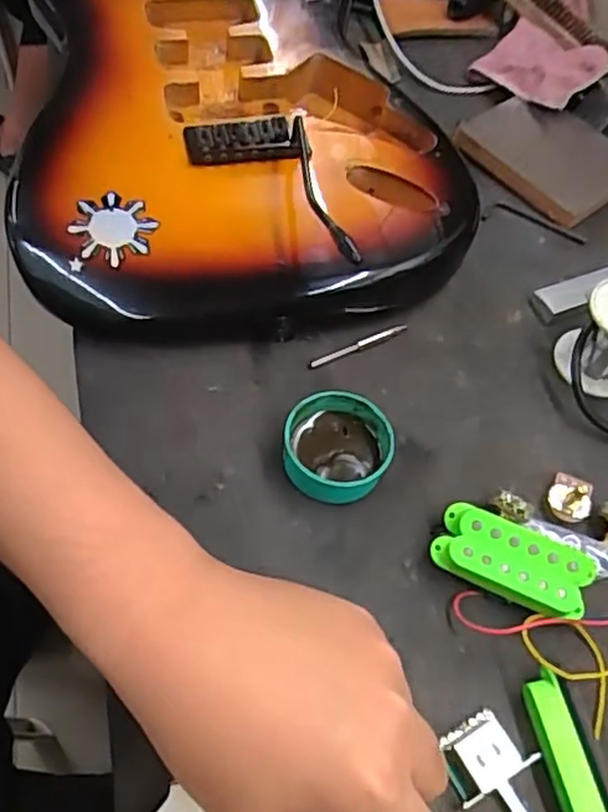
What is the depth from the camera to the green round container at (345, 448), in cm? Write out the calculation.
Opposite edges: (338, 391), (338, 506)
Actual span parallel to the image plane ≈ 6.6 cm
Span in the image = 506 - 391 = 115 px
Focal length ≈ 700 px
Distance from the camera = focal length × actual span / span in the image = 700 × 6.6 / 115 = 40.2 cm
